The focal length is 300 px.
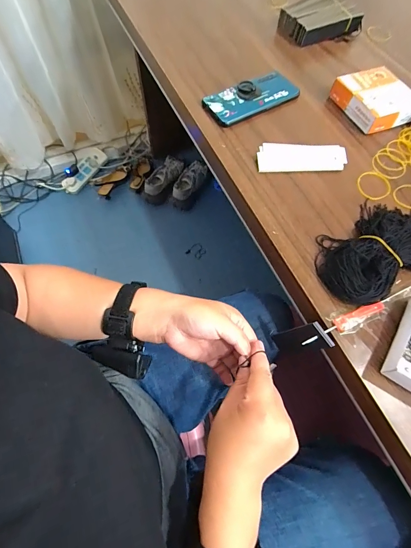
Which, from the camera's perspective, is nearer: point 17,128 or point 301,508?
point 301,508

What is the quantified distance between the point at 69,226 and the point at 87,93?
59.9 centimetres

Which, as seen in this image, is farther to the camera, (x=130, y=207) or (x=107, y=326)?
(x=130, y=207)

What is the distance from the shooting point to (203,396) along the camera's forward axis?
46.9 centimetres

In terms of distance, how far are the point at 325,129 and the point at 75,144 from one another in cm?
117.8

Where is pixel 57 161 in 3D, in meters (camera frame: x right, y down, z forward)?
(-0.670, -0.509, 1.350)

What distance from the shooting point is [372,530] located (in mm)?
352

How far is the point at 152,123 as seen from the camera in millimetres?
1423

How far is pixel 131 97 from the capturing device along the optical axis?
4.273ft

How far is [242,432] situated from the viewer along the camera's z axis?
269mm

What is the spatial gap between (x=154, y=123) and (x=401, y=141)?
1215mm

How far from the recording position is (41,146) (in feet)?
3.955

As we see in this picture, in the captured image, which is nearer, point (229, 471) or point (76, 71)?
point (229, 471)

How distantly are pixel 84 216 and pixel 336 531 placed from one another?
1288 mm

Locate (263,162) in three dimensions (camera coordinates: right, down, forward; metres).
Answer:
(0.085, -0.166, 0.441)

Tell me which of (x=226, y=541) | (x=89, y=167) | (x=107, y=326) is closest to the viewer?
(x=226, y=541)

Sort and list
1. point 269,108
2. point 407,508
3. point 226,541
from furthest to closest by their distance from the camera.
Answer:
point 269,108 → point 407,508 → point 226,541

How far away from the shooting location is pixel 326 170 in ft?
1.445

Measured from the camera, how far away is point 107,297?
0.350m

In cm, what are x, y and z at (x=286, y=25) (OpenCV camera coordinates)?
(15.8, -48.6, 58.1)

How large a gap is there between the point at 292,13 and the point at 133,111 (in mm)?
970

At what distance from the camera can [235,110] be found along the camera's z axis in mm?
481

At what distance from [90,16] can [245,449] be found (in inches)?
49.85
